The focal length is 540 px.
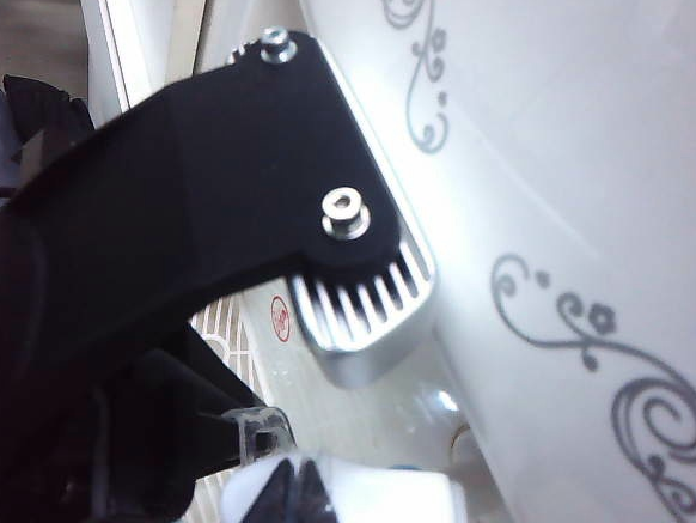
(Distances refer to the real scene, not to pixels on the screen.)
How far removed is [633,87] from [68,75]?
1.189 meters

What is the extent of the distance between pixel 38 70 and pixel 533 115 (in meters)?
1.186

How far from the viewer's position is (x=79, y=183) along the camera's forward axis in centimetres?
10.6

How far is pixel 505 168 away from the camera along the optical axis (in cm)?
9.3

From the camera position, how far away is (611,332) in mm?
80

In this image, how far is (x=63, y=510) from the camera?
0.101 m

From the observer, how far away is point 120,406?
0.377 feet

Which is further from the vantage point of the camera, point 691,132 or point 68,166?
point 68,166

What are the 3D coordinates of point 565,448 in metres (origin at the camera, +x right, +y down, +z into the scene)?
(0.035, 0.030, 0.090)

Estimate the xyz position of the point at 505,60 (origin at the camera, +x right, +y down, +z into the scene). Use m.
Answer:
(0.026, -0.033, 0.091)

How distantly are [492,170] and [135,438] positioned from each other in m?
0.089

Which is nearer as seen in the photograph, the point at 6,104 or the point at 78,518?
the point at 78,518

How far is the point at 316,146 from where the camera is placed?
0.089m

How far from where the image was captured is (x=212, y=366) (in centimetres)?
16.2

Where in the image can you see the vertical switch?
(372, 499)

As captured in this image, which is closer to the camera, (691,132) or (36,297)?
(691,132)

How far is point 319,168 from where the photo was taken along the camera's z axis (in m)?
0.086

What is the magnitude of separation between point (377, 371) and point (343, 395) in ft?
0.573
